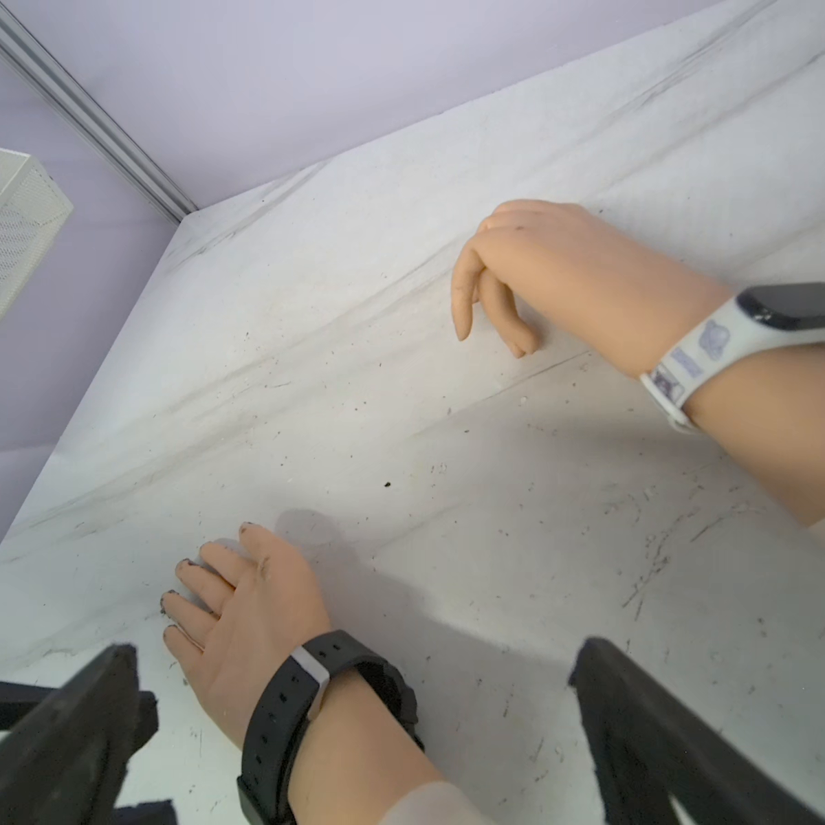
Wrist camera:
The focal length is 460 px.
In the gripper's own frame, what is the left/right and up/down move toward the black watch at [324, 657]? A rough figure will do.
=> Move 1 centimeter to the left and 8 centimeters down.
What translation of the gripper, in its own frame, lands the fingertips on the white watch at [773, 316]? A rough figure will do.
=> The TCP reaches the white watch at [773, 316] after a tool-frame translation of 12 centimeters right, 5 centimeters up and 7 centimeters forward.
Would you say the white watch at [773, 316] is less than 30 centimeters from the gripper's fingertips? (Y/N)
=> Y.
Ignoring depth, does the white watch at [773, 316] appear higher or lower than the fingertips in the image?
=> In the image, the white watch at [773, 316] appears higher than the fingertips.
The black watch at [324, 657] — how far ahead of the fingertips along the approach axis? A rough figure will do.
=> 6 centimeters.
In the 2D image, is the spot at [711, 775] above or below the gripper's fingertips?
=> The spot at [711, 775] appears below the gripper's fingertips in the 2D image.
